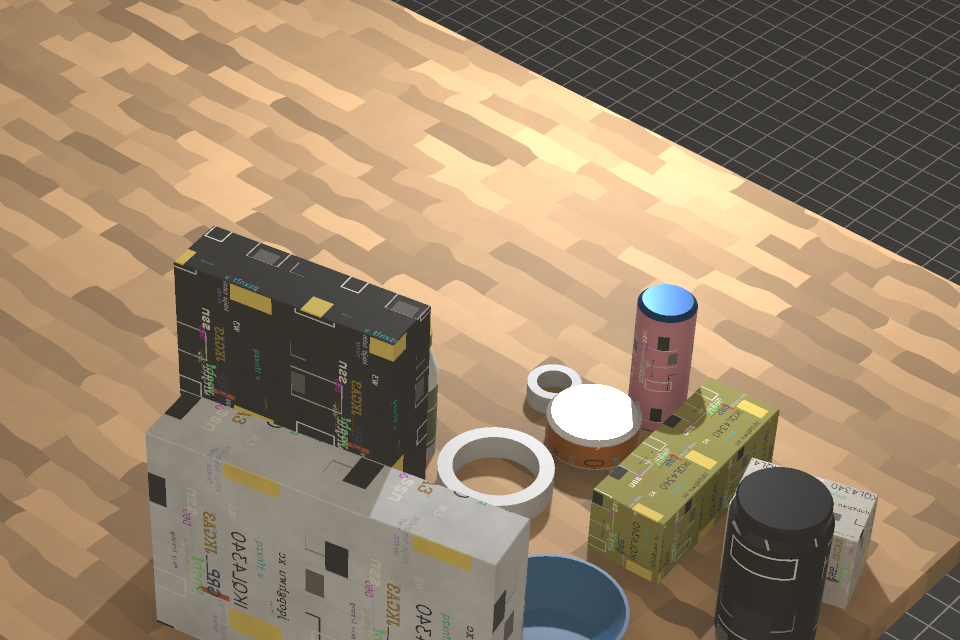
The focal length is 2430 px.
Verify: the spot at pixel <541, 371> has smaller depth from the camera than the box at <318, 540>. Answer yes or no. No.
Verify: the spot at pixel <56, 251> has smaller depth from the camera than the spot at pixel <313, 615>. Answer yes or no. No.
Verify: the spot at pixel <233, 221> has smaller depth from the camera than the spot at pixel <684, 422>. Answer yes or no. No.
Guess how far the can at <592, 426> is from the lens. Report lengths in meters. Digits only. 2.13
